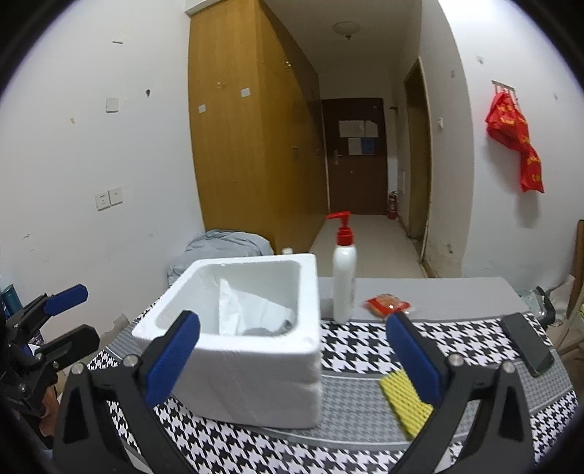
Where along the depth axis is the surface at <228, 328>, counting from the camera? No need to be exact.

About 0.28 m

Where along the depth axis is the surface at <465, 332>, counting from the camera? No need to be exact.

About 0.30 m

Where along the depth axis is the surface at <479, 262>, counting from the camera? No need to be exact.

About 1.06 m

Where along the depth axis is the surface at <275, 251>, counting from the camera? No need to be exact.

About 1.59 m

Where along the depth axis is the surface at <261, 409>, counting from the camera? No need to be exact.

About 0.19 m

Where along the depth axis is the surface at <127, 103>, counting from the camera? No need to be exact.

About 0.81 m

